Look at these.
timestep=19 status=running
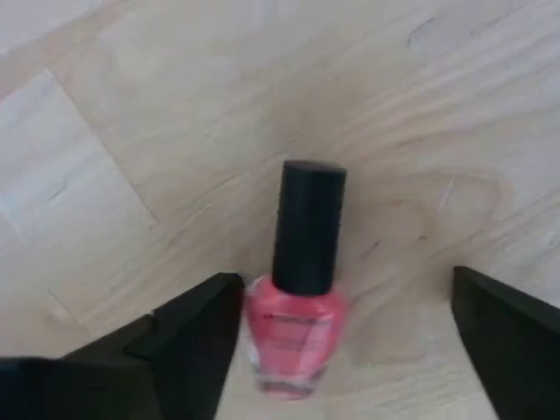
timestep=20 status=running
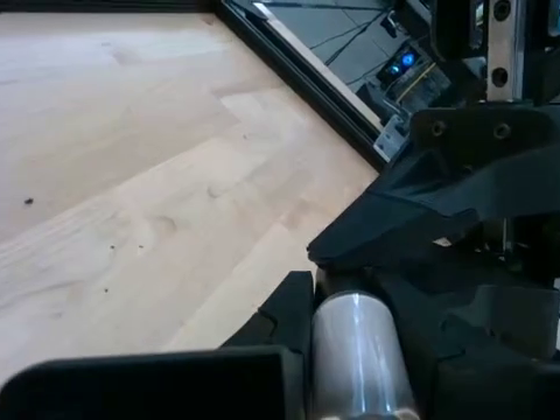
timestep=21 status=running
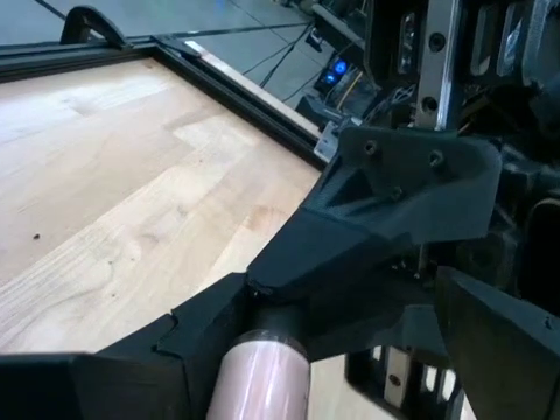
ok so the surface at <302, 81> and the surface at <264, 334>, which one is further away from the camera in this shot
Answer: Probably the surface at <302, 81>.
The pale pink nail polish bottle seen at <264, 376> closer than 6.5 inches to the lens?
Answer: yep
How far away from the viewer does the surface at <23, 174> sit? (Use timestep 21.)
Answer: Its depth is about 11.8 inches.
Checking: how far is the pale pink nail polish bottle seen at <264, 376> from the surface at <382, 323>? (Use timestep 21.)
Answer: Approximately 2.4 inches.
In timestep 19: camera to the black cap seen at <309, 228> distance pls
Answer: Depth: 3.3 inches.
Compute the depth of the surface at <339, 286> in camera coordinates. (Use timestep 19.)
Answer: That's 3.8 inches.
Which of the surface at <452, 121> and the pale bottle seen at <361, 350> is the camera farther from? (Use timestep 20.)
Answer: That's the surface at <452, 121>.
